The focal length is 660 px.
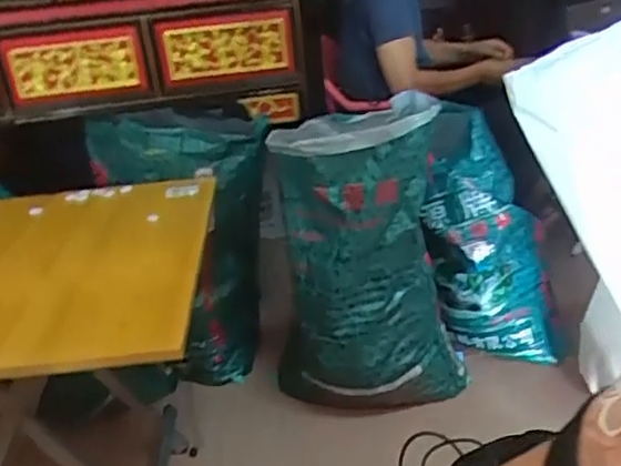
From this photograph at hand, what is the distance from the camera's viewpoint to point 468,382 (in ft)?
4.454

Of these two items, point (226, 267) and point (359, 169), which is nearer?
point (359, 169)

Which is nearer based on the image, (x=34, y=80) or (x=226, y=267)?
(x=34, y=80)

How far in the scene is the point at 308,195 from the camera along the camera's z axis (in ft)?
3.741

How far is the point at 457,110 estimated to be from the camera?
51.12 inches

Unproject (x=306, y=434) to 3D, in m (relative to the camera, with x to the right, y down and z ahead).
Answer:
(-0.008, 0.391, 1.280)

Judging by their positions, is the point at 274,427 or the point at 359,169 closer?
the point at 359,169

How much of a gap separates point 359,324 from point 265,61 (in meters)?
0.509

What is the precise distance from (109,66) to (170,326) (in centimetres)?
52.6

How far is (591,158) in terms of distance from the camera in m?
1.106

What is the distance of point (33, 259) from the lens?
116.7 centimetres

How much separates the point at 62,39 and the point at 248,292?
594 millimetres

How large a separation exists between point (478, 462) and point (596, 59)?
0.598 metres

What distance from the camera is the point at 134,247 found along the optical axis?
1.208m

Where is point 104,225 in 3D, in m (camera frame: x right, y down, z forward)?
(-0.363, -0.013, 1.161)

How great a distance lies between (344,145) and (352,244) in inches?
6.78

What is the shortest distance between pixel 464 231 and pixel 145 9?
0.698m

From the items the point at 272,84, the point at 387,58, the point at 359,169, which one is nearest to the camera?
the point at 359,169

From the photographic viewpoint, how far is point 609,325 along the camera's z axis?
112.0 cm

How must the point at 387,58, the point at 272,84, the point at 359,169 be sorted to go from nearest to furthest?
the point at 359,169, the point at 272,84, the point at 387,58

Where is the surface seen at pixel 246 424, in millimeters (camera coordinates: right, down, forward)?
(-125, 375, 1290)

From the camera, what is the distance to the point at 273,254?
53.01 inches

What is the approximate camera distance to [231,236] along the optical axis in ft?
4.197
